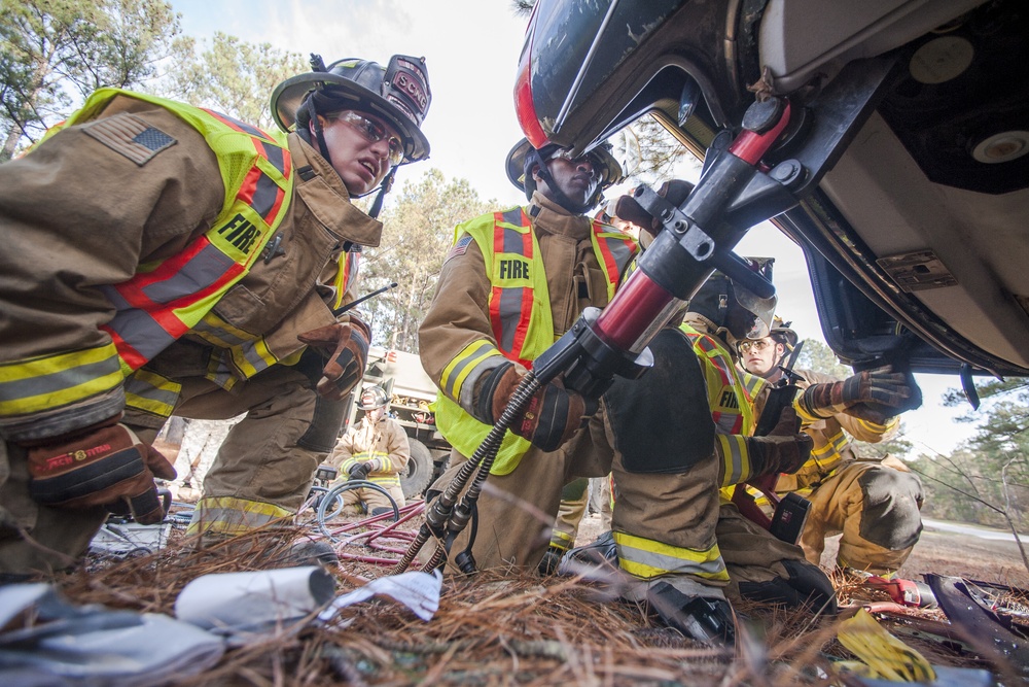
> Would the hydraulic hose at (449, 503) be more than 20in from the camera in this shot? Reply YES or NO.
YES.
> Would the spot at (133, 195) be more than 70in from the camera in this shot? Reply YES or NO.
NO.
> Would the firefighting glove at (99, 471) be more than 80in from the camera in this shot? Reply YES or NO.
NO.
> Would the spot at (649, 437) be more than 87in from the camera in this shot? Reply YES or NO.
NO.
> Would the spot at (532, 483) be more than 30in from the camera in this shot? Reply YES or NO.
YES.
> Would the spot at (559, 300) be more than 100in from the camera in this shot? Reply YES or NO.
NO.
